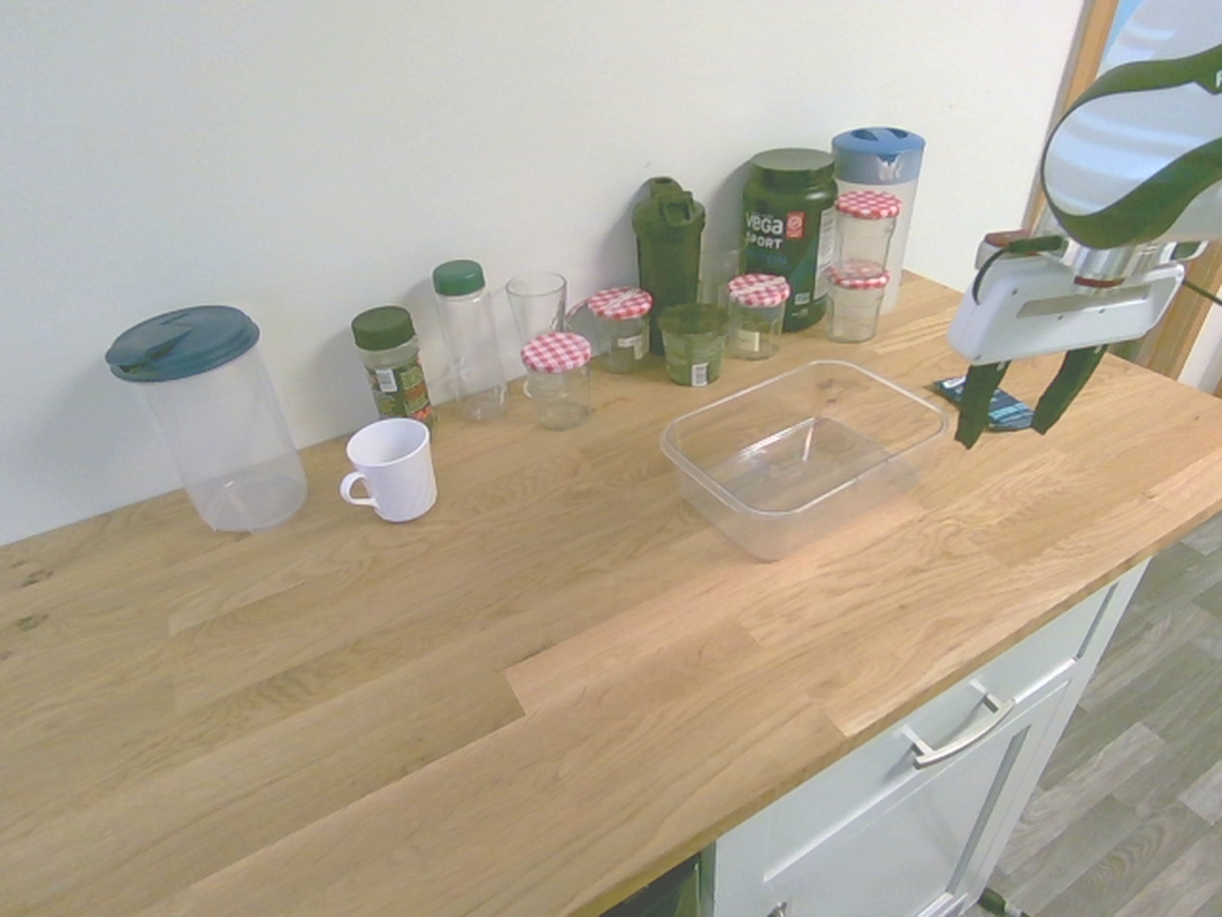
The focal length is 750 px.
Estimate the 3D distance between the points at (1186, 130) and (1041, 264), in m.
0.191
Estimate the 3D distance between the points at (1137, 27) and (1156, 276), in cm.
18.6
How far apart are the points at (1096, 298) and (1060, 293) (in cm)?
4.7
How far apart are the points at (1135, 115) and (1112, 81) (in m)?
0.035
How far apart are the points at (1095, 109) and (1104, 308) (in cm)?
23.0
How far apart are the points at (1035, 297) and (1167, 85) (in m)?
0.194
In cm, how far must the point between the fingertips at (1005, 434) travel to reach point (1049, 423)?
4.1
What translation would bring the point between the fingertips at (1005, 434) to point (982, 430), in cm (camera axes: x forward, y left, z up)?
-3.4, 3.8, 0.2
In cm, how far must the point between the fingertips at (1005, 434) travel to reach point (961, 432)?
5.1
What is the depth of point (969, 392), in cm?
64.3
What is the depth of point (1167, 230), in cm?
41.5
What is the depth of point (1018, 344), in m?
0.589
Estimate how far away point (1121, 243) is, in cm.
42.6
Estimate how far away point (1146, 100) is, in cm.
39.3
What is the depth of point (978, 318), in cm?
56.6
